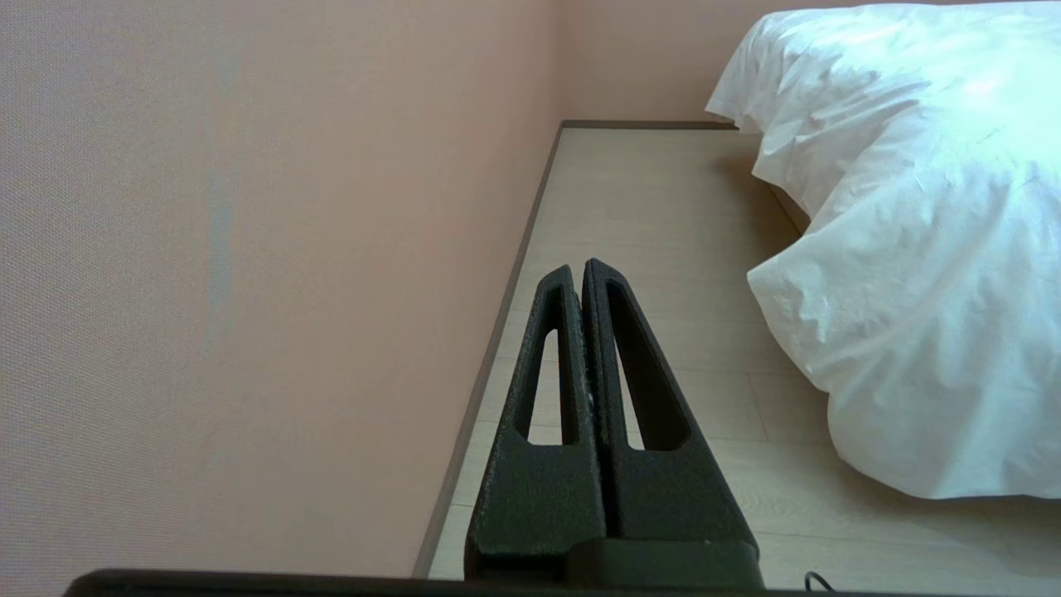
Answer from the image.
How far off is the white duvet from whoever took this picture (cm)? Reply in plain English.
Relative to the camera, the white duvet sits at a depth of 69.7 cm.
